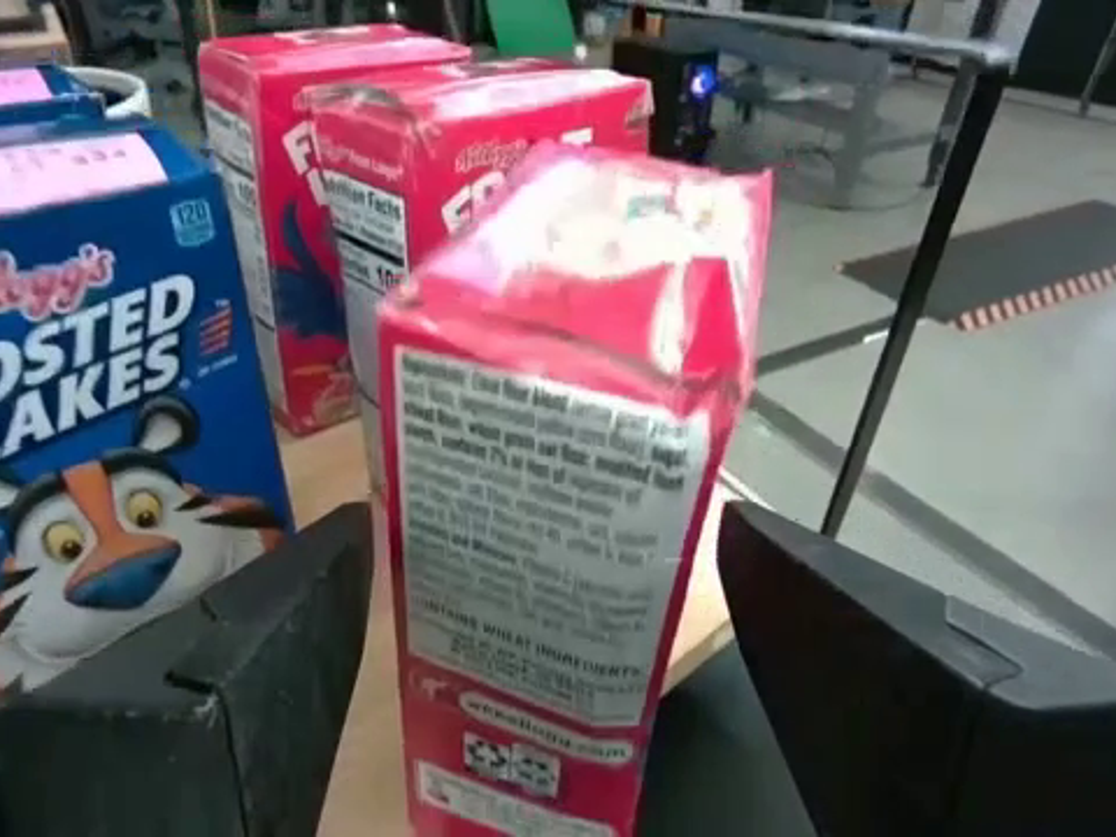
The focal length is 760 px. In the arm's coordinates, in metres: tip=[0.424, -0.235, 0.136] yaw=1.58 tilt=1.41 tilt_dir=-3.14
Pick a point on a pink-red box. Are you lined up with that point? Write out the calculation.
Pink-red box: pixel (568, 468)
Spot straight below the gripper: (566, 546)
Offset right in the picture ≈ -0.003 m
Offset up in the picture ≈ -0.016 m (measured in the arm's xy plane; from this camera angle, the point appears above the landing spot)
Picture right, in the arm's axes = (cos(yaw), sin(yaw)) = (cos(1.58), sin(1.58)) = (-0.009, 1.000)
Picture up, in the arm's axes = (-sin(yaw), cos(yaw)) = (-1.000, -0.009)
Move = offset right · picture right + offset up · picture up = -0.003 · (-0.009, 1.000) + (-0.016) · (-1.000, -0.009) = (0.016, -0.003) m
Target = tip + move = (0.424, -0.235) + (0.016, -0.003) = (0.440, -0.238) m
Distance to move = √(0.016² + (-0.003)²) = 0.016 m
Lined up (within 0.02 m)? 0.016 < 0.02, so yes
